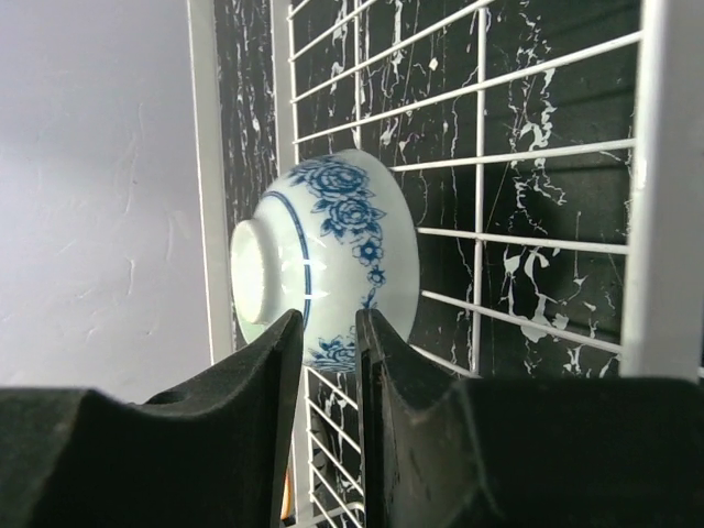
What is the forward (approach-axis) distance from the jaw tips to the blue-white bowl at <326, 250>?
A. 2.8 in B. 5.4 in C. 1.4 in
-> C.
